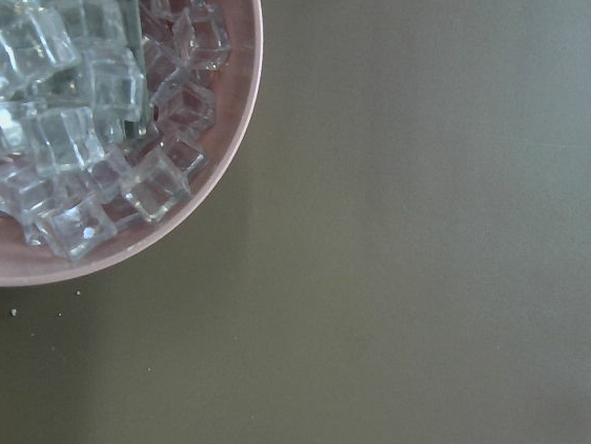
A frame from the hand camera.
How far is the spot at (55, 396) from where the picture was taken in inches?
Approximately 11.3 inches
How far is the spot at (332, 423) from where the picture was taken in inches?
Approximately 12.4 inches
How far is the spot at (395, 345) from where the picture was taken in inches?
Approximately 12.7 inches
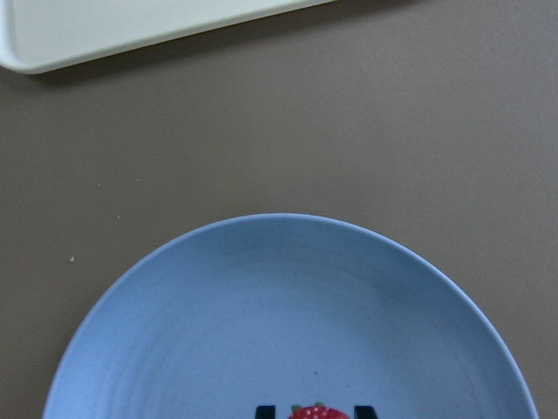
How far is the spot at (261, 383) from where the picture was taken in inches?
Approximately 8.0 inches
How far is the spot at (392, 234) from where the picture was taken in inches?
Approximately 8.5 inches
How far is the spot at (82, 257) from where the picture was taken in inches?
Approximately 9.0 inches
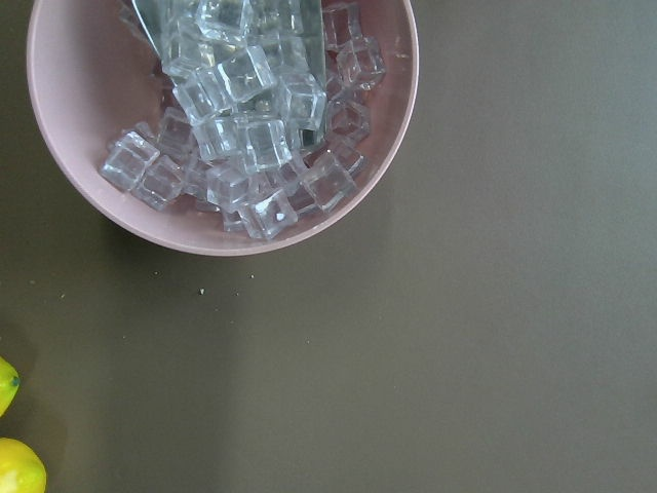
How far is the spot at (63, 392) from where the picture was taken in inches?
Approximately 13.6 inches
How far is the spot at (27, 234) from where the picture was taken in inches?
Approximately 13.5 inches
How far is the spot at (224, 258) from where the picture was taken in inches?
Approximately 13.7 inches
